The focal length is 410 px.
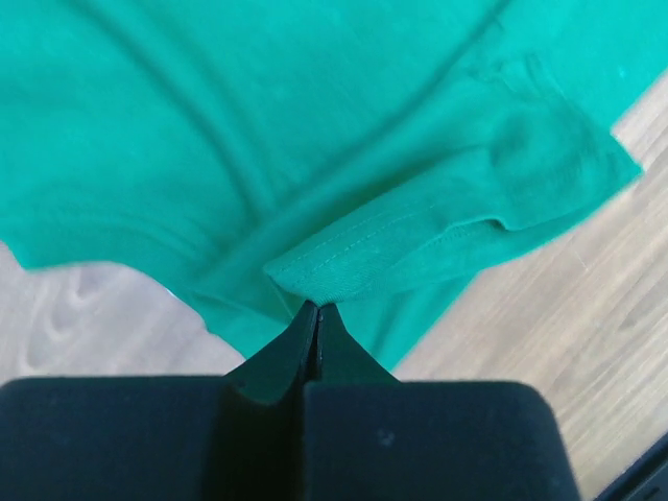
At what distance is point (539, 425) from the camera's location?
0.104 ft

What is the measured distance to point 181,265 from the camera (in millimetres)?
206

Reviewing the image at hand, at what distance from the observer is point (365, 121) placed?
0.199 metres

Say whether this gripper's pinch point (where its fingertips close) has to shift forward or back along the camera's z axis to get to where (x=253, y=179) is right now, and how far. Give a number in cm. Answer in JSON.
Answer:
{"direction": "forward", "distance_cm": 4.9}

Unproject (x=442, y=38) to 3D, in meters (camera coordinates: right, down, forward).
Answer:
(0.050, -0.104, 0.193)

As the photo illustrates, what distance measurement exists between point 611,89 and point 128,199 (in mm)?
251

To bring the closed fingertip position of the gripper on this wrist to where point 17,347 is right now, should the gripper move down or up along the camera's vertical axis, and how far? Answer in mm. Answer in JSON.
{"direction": "down", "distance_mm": 30}

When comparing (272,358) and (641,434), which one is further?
(641,434)

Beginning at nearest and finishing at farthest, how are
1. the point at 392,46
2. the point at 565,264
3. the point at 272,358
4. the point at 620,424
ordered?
the point at 272,358, the point at 392,46, the point at 565,264, the point at 620,424

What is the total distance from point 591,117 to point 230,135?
0.611 ft

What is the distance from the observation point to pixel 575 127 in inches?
8.36

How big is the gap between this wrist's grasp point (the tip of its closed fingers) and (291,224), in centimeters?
6.8

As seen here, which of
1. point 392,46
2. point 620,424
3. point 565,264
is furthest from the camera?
point 620,424

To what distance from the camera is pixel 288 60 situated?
185 mm

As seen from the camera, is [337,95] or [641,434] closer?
[337,95]

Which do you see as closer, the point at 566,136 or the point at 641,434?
the point at 566,136

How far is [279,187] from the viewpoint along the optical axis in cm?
20.2

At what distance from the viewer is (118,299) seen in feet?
0.681

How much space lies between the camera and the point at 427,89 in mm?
199

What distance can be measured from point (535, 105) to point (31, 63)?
0.768ft

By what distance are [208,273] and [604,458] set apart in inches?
12.69

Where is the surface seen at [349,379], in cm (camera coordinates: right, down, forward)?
(0.2, 2.3, 7.7)

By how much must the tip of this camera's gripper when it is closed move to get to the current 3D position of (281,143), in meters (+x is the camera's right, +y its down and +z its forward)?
(-0.021, -0.070, 0.047)

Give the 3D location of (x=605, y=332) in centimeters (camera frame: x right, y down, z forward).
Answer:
(17.8, 5.0, 26.8)

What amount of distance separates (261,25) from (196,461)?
191mm

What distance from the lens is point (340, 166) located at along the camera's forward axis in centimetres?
20.4

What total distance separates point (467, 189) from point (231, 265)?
126 mm
